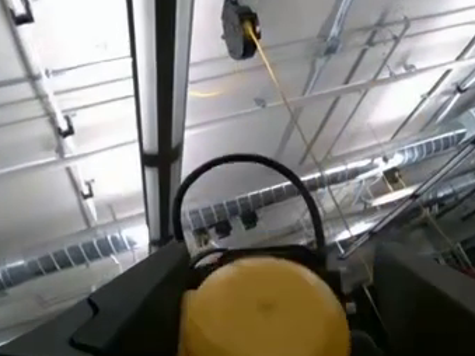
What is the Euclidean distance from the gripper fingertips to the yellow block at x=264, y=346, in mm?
37mm.
